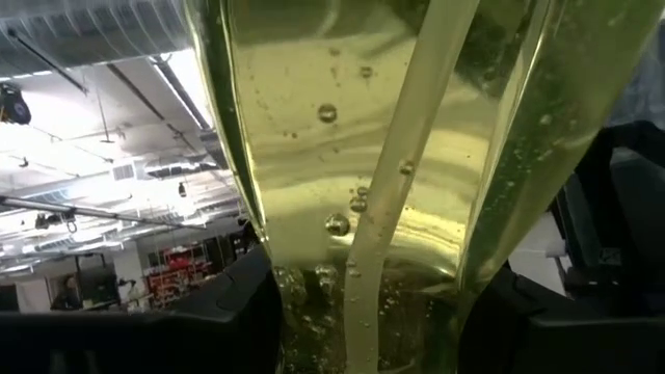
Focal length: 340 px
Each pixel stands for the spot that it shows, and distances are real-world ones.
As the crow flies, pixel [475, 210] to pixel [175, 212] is 493 cm.
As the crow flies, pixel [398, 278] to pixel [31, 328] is 5 cm.
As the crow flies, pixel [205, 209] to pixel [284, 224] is 482 cm.
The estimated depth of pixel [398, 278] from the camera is 7 cm.
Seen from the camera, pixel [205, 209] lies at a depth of 455 cm.
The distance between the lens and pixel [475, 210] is 6 cm.
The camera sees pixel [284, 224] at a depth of 7 cm.
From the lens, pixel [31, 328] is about 3 cm away.
